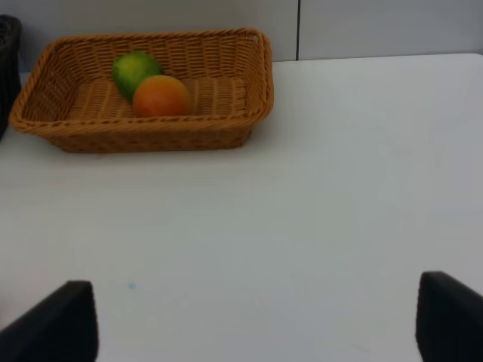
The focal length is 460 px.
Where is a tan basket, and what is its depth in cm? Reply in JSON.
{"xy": [69, 105], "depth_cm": 60.7}
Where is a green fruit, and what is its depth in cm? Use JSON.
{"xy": [136, 65], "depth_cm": 56.1}
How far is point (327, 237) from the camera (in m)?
0.46
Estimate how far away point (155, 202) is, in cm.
49.9
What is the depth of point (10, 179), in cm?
53.3
